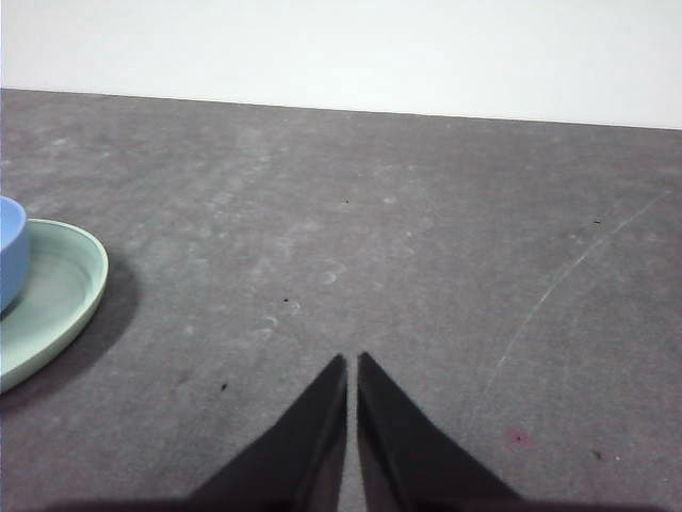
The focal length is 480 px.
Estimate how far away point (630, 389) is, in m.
0.270
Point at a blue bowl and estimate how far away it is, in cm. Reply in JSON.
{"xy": [13, 216], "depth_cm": 31.3}
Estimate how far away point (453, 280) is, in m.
0.356
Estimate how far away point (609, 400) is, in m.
0.264
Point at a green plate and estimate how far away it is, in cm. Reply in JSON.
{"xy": [60, 296], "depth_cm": 33.1}
